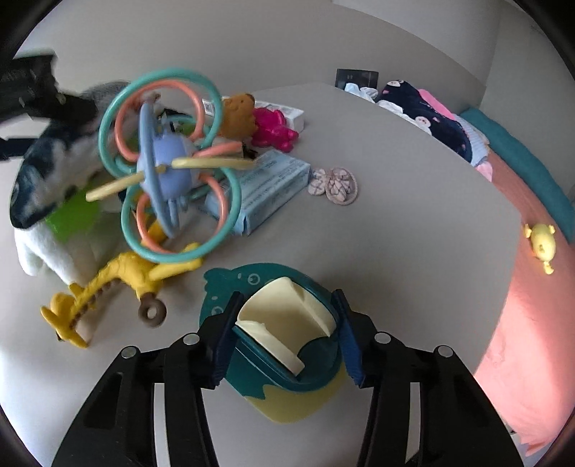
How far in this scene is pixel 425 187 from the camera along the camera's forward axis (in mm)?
198

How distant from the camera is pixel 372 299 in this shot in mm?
129

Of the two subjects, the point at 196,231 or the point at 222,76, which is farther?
the point at 222,76

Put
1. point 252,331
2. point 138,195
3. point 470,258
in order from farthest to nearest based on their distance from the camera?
1. point 470,258
2. point 138,195
3. point 252,331

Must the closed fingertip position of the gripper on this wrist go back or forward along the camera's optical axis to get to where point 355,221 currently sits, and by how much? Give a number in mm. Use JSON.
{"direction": "forward", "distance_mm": 35}

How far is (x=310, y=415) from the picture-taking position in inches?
3.50

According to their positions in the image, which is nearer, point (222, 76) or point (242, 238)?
point (242, 238)

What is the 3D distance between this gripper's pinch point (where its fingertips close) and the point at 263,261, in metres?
0.03

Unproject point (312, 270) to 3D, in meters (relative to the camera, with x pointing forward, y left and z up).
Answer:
(0.139, -0.016, -0.018)

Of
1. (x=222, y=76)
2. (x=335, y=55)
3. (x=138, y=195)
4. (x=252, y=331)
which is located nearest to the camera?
(x=252, y=331)

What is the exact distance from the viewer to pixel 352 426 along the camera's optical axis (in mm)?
84

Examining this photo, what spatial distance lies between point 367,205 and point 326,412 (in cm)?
15.6

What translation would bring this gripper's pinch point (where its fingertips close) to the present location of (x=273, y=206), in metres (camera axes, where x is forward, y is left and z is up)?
(0.032, 0.011, 0.063)

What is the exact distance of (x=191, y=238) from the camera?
150 mm

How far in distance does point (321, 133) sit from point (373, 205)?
5.04 inches

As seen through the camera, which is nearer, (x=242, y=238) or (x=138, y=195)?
(x=138, y=195)

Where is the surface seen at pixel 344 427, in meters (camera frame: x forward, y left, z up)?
(0.084, -0.031, -0.099)

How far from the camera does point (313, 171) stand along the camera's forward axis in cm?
19.0

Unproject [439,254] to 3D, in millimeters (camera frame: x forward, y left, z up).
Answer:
(150, -125, -10)

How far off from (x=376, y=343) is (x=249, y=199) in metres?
0.12

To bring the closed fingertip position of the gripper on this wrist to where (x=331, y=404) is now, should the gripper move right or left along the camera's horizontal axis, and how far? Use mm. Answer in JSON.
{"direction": "right", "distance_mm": 23}

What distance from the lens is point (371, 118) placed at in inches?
11.64

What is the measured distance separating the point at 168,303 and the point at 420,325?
16.2cm

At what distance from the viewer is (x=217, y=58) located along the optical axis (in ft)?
0.87

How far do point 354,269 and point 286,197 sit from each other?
0.07m

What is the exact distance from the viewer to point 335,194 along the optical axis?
0.18 meters

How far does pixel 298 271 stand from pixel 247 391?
7.7 cm
